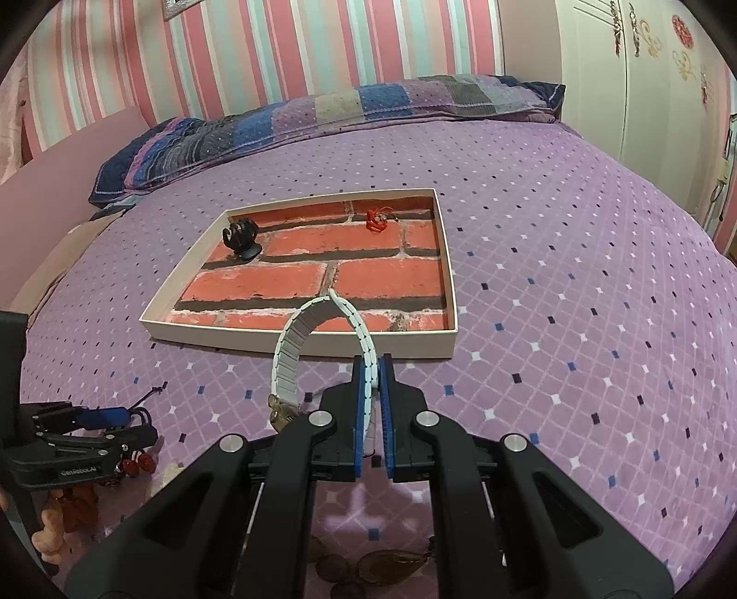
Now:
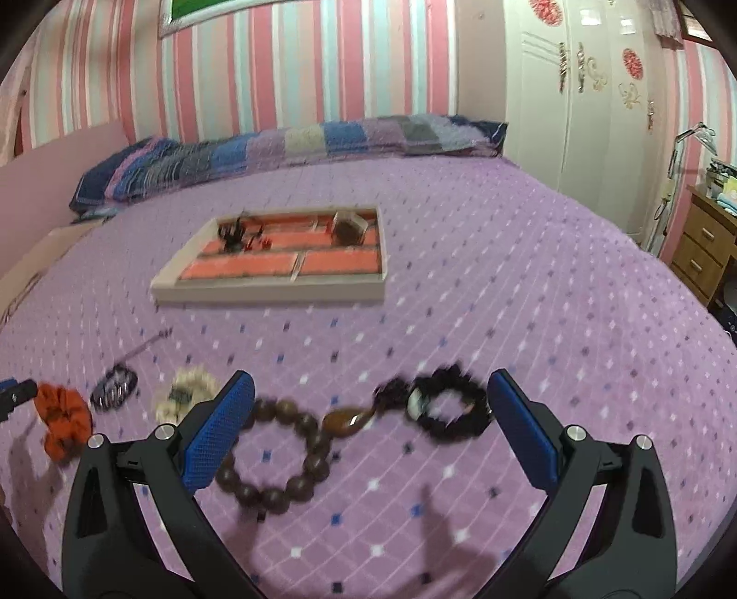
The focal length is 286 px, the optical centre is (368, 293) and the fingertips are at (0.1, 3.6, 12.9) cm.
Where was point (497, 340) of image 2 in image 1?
[605, 427]
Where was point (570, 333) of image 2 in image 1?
[678, 404]
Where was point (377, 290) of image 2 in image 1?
[443, 343]
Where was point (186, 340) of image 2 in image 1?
[182, 401]
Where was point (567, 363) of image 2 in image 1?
[670, 455]
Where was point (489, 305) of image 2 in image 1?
[594, 358]
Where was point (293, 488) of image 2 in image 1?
out of view
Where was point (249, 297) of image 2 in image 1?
[259, 344]
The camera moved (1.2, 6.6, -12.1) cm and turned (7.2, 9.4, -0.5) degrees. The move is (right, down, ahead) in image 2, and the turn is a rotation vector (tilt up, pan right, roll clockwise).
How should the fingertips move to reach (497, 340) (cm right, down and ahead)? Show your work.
Same point in image 1: (605, 427)
Lens distortion: too large to triangulate
Estimated depth ≈ 26.5 cm
Right of the camera ≈ 13.1 cm
Down from the camera ≈ 4.8 cm
From the fingertips = (right, down, depth) - fingertips = (13.1, 4.8, 26.5) - (0.1, 3.6, 12.9) = (13.0, 1.2, 13.6) cm
Would the fingertips close on that exact spot? no
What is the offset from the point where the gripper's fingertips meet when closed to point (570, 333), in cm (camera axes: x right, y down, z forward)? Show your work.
Same point in image 1: (678, 404)
Lens distortion: too large to triangulate
Estimated depth ≈ 26.3 cm
Right of the camera ≈ 23.1 cm
Down from the camera ≈ 4.6 cm
From the fingertips = (right, down, depth) - fingertips = (23.1, 4.6, 26.3) - (0.1, 3.6, 12.9) = (23.0, 1.0, 13.4) cm
Would the fingertips close on that exact spot? no
